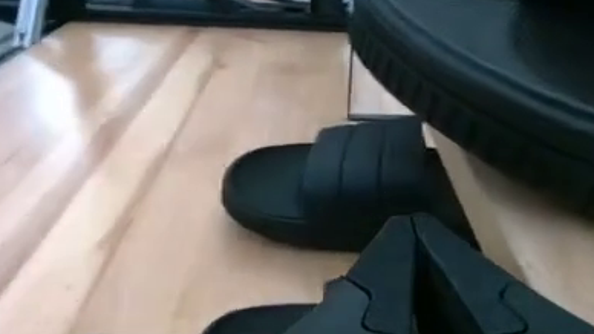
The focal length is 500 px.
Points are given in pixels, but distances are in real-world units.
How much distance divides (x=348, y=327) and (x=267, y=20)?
2.282ft

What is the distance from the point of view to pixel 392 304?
0.065m

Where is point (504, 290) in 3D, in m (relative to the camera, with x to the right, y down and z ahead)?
(0.029, 0.017, 0.066)

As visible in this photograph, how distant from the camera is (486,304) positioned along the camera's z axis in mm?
63

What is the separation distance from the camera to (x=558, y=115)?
0.416 feet

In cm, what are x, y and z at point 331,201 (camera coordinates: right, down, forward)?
(2.2, 2.1, 30.8)

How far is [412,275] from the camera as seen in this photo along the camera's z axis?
7.4 cm

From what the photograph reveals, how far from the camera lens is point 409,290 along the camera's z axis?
6.9 centimetres

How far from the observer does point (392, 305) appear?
0.064m

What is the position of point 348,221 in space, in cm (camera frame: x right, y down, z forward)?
(3.3, 3.4, 30.8)

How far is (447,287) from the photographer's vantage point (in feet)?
0.237

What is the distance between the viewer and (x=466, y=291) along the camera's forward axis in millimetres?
67

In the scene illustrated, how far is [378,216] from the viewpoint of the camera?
0.993 feet
